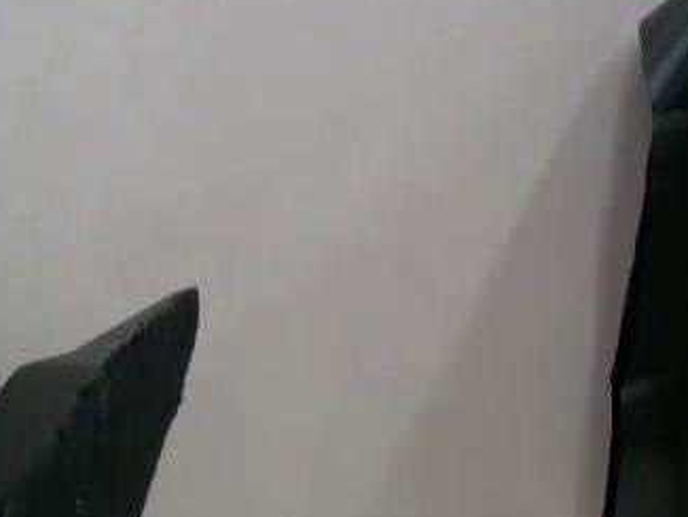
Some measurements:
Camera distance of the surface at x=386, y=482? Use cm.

49.1 cm

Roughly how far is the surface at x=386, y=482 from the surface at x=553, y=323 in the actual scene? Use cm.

14.7 cm

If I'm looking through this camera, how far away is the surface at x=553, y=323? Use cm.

46.6 cm

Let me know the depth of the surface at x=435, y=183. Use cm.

45.2 cm

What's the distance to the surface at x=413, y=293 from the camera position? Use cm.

46.6 cm

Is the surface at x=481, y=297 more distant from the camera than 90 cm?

no

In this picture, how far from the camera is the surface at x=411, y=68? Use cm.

44.1 cm

